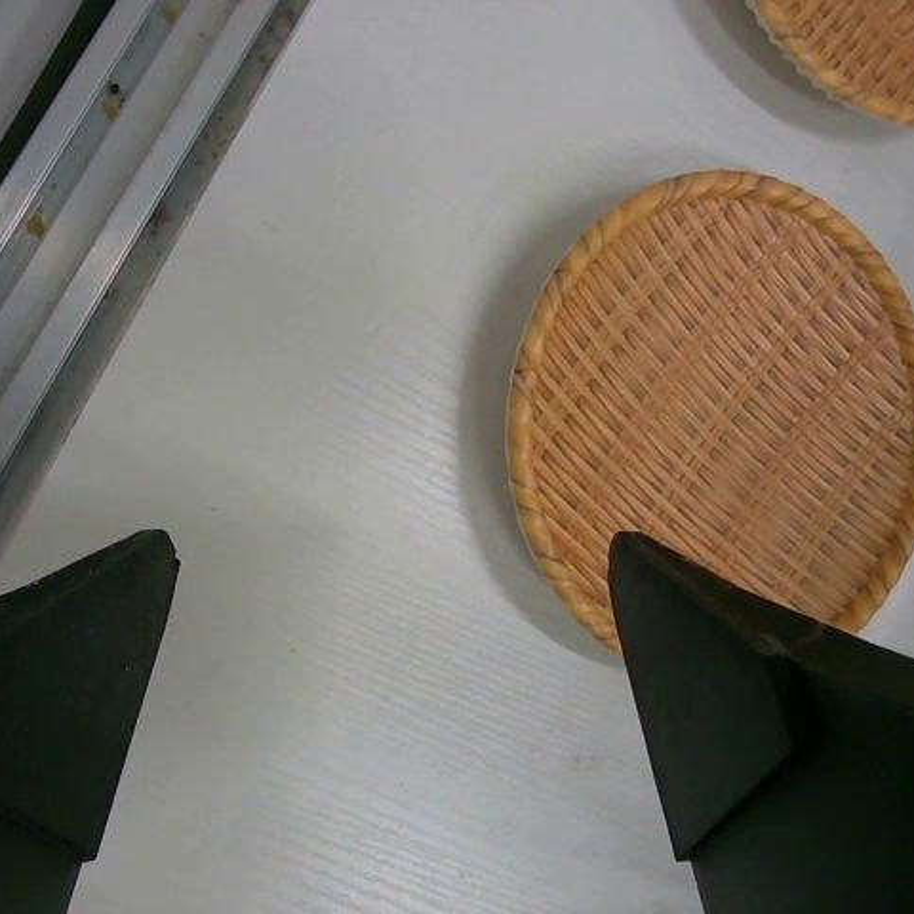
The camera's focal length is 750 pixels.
Test item: indicate whether the woven plate at (x=722, y=391) is located left or right of the gripper.
(A) left
(B) right
B
How far is the woven plate at (x=722, y=391) in front of your fingers, counting only the direction they point?
(A) 0.243 m
(B) 0.374 m
(C) 0.103 m
(D) 0.158 m
C
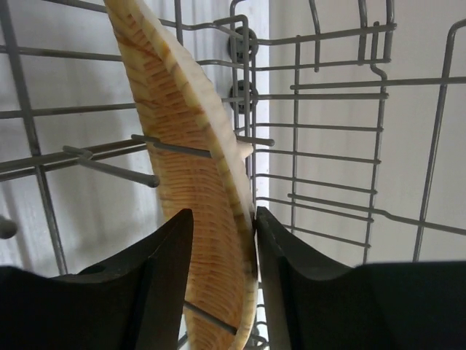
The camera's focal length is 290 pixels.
Test item: indicate whether the woven plate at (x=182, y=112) is located left or right of the gripper.
(A) right
(B) left
B
How far is the woven plate in front of your fingers, counting only the direction they point?
(A) 0.037 m
(B) 0.060 m
A
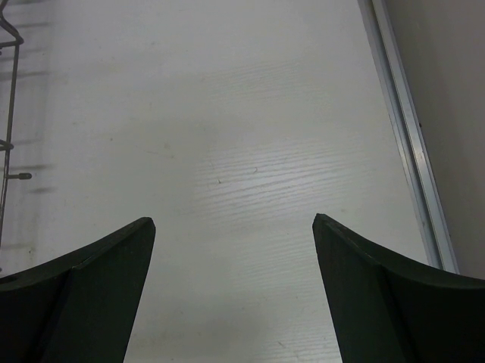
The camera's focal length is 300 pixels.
Test item: indicate whether the metal strip at (x=418, y=172) is located left or right of the gripper.
(A) left
(B) right
B
How far is the metal strip at (x=418, y=172) in front of your fingers, counting only the direction they point?
(A) 0.077 m
(B) 0.122 m
(C) 0.194 m
B
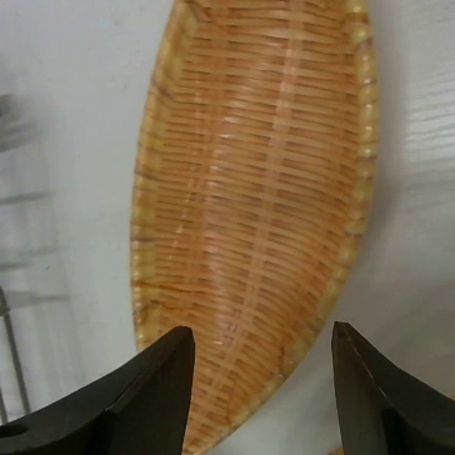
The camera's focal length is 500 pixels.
How far is the woven plate at (x=259, y=139) in front of your fingers, counting only the direction they point?
(A) 0.102 m
(B) 0.062 m
A
